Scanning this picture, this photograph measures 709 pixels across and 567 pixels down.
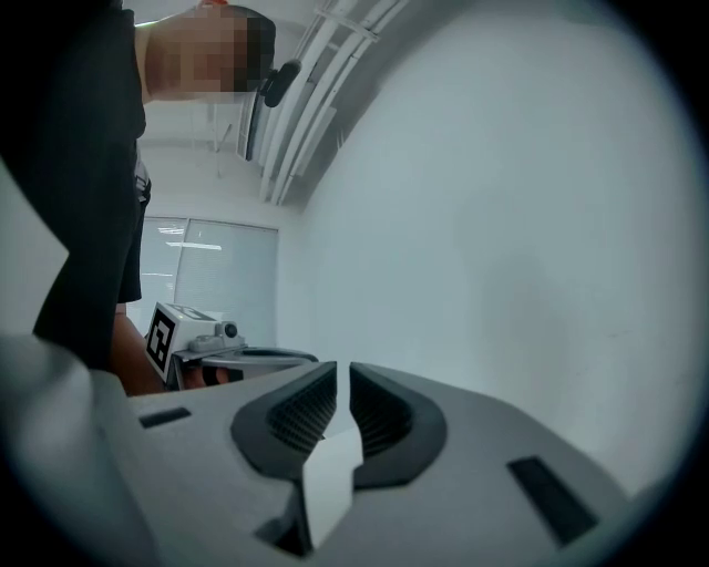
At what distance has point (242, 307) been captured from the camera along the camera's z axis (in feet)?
4.658

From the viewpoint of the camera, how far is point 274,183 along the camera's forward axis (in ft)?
5.330

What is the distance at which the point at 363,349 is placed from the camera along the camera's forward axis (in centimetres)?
81.3

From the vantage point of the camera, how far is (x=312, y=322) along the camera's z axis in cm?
142.0

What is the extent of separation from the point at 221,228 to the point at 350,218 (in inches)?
55.86

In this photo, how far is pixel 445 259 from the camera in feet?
1.630

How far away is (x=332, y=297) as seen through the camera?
3.662 feet

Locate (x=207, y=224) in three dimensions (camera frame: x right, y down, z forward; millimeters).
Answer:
(-1496, -584, 1335)

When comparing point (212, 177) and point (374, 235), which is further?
point (212, 177)

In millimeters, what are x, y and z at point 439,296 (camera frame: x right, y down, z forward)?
(277, 48, 515)

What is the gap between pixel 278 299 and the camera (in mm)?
1617

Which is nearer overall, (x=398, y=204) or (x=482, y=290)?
(x=482, y=290)

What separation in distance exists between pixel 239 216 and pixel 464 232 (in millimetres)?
1988

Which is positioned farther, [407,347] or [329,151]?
[329,151]

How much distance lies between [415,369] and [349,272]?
0.610 meters

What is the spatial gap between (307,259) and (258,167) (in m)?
1.440

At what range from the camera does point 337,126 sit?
1.256 meters

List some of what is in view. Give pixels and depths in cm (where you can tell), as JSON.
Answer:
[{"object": "sheet", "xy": [329, 475]}, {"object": "narrow slit", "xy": [343, 364], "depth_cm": 97.9}]
